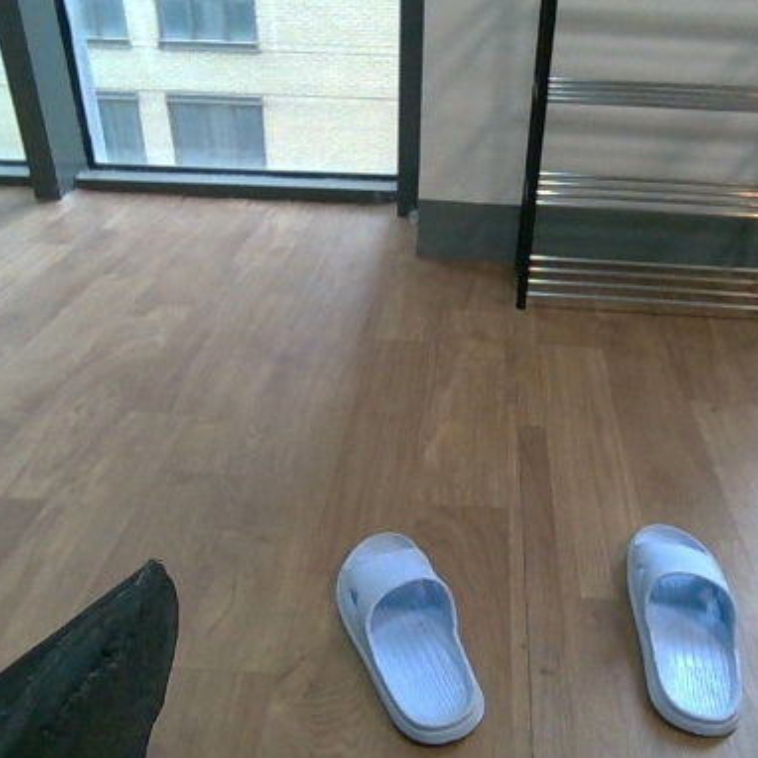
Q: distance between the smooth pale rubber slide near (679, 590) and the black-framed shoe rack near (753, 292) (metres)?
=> 0.863 m
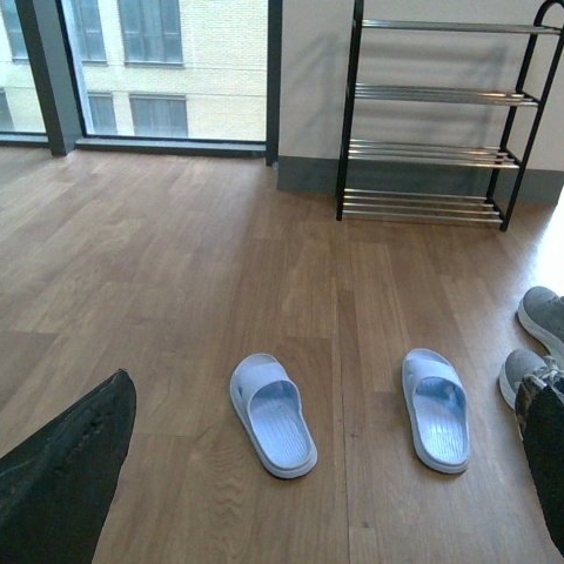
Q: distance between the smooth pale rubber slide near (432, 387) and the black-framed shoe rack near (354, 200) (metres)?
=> 0.851 m
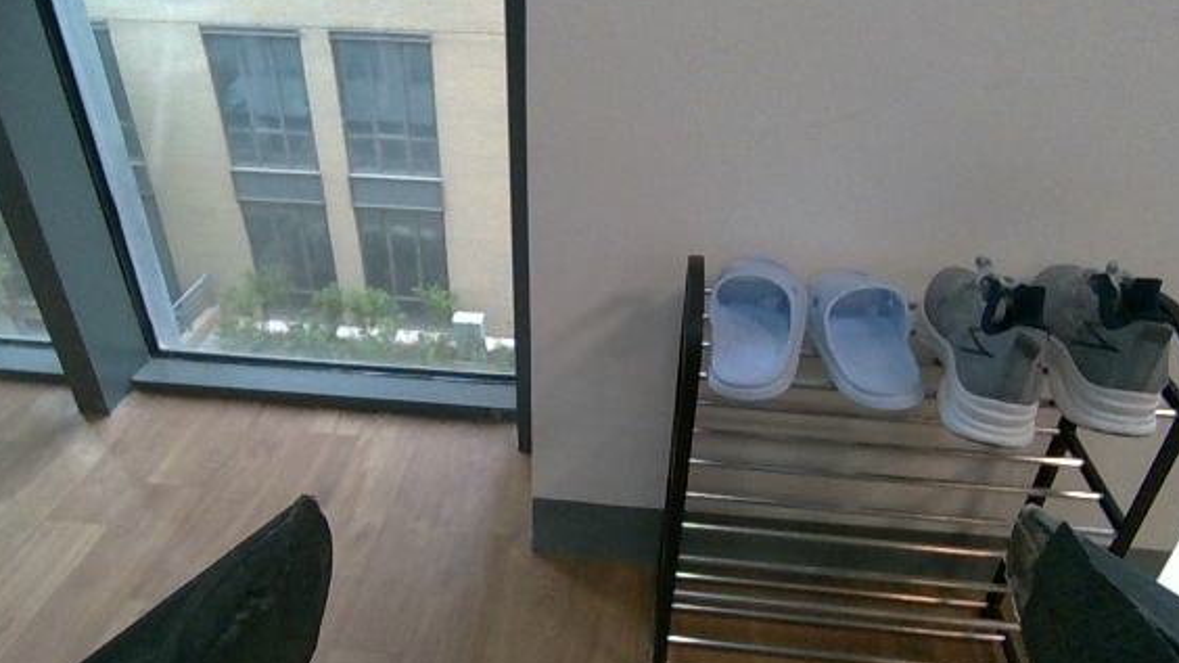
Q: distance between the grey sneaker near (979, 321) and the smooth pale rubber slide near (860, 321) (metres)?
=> 0.117 m
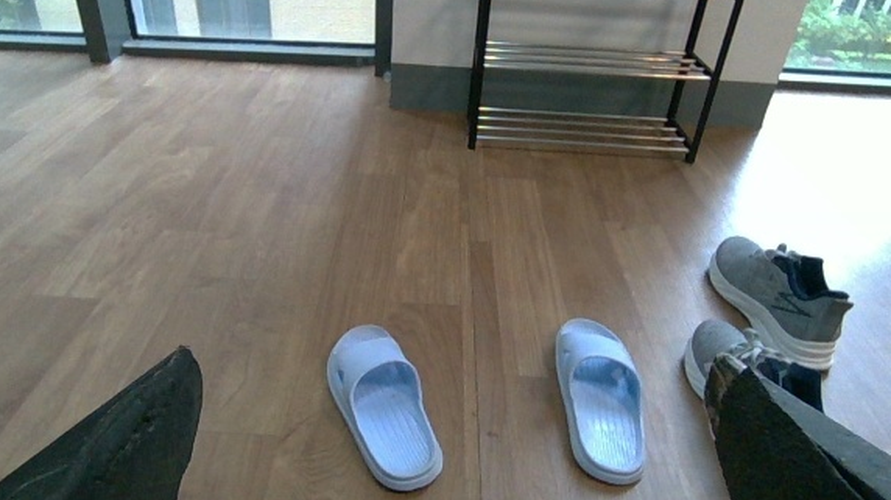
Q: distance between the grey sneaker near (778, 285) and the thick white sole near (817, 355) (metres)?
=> 0.102 m
